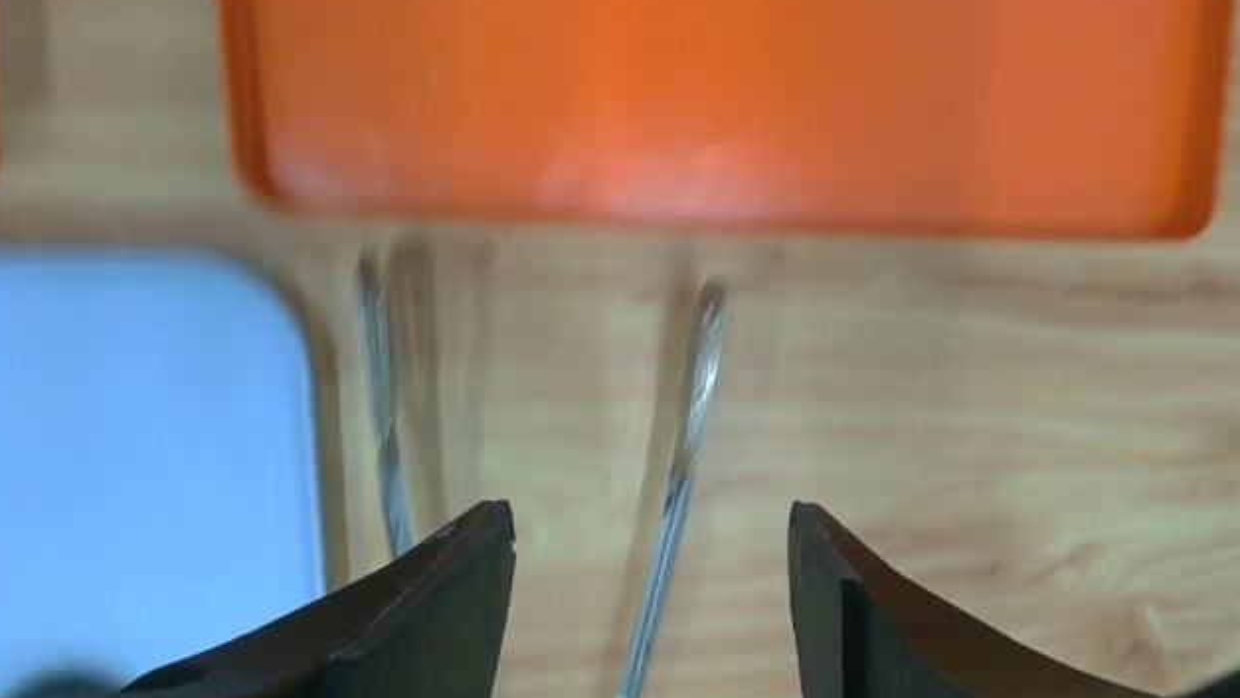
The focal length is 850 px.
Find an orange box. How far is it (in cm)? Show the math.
Location: (960, 89)
Endpoints: (228, 90), (1225, 90)
Size in the image = 1225 - 228 = 997 px
True size: about 33.5 cm
Depth = focal length * true size / size in the image = 850 * 33.5 / 997 = 28.6 cm
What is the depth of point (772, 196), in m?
0.28
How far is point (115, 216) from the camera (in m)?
0.25
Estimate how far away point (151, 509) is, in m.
0.26
